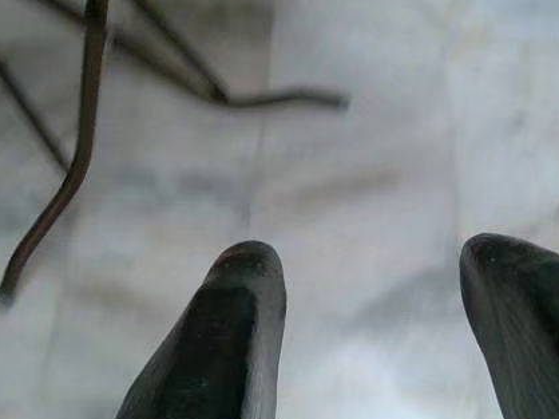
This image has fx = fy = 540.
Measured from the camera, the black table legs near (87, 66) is 66.4 centimeters away.
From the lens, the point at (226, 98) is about 96.7 centimeters away.
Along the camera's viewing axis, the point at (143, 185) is 91.3 centimeters out.
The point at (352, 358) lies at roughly 76.0 centimeters from the camera.
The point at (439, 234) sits 82.9 centimeters from the camera.
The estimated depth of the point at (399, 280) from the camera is 80.4 centimeters.
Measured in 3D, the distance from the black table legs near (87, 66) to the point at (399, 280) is 51.5 centimeters.
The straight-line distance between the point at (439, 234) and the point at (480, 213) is 7.8 centimeters.
